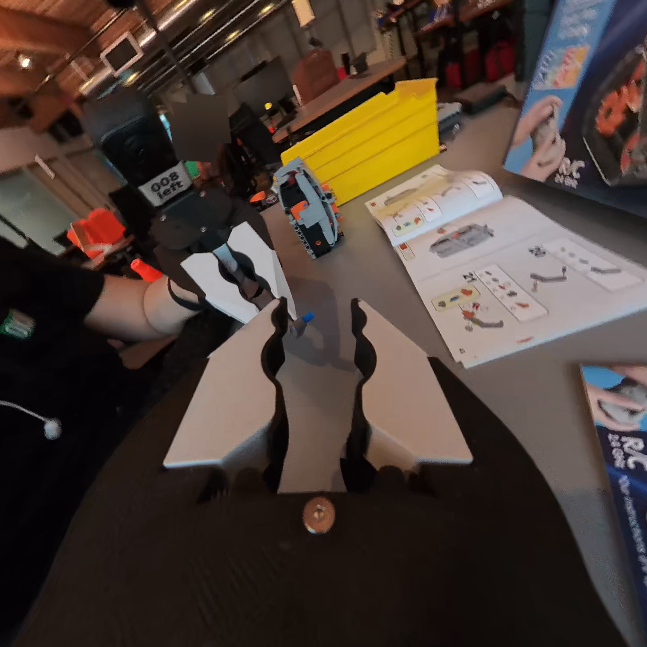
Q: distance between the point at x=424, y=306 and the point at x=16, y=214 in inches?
270.9 inches
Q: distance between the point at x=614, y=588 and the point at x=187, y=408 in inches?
6.4 inches
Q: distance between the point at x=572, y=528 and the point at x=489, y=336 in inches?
4.3 inches
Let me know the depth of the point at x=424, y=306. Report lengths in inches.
9.5 inches
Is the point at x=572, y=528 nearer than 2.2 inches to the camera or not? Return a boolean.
False
